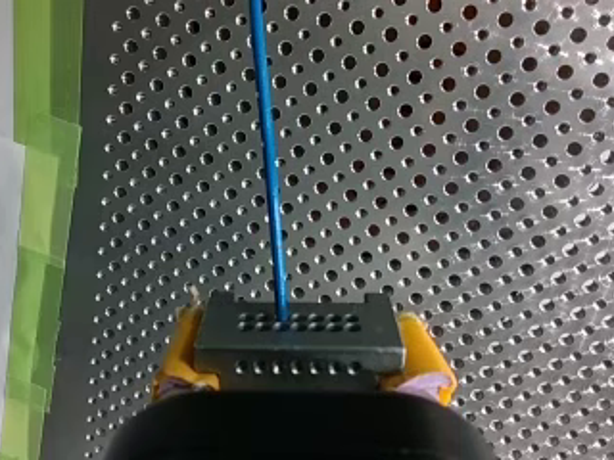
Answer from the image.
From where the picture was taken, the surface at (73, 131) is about 40.2 centimeters away.
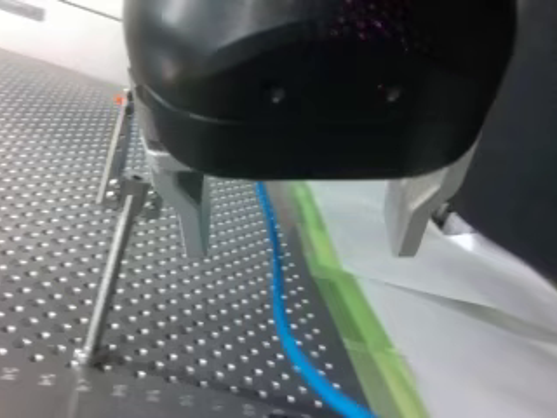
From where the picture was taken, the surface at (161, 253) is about 45.6 centimeters away.
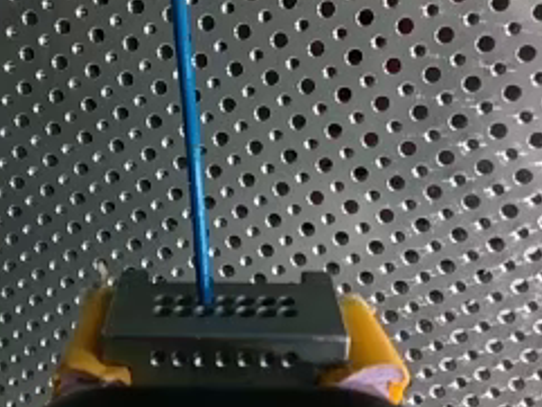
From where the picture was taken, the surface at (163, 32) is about 36.7 centimeters away.
